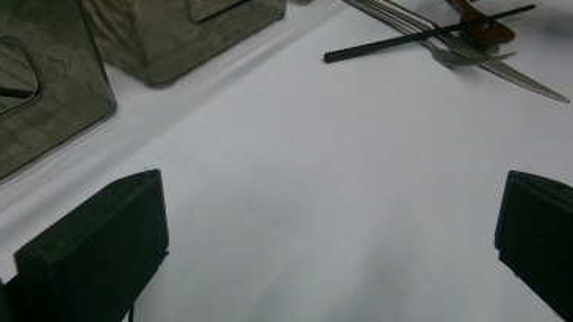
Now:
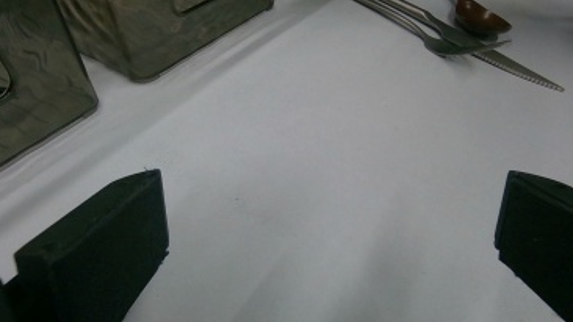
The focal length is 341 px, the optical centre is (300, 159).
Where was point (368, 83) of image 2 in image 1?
[377, 92]
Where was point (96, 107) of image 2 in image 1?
[114, 111]
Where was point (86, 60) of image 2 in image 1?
[107, 66]
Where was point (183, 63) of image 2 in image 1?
[198, 70]
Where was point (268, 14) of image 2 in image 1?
[280, 24]
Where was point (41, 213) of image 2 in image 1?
[62, 211]
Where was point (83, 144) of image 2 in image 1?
[102, 146]
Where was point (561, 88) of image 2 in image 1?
[567, 99]
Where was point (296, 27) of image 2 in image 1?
[307, 36]
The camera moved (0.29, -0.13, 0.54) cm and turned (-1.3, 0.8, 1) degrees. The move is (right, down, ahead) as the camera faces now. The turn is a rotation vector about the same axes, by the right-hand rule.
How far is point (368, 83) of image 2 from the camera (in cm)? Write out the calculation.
In image 1: (377, 92)
Lens distortion: small
Corrected for the turn = (377, 92) rotated by (1.3, -0.8, -1) degrees = (371, 83)
Shift in x = 371 − 368 = 3 px, too small to triangulate
Depth by eye ≈ 23.3 cm
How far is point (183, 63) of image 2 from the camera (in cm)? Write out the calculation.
In image 1: (198, 70)
Lens distortion: small
Corrected for the turn = (198, 70) rotated by (1.3, -0.8, -1) degrees = (191, 63)
Shift in x = 191 − 183 = 8 px, too small to triangulate
Depth by eye ≈ 22.8 cm
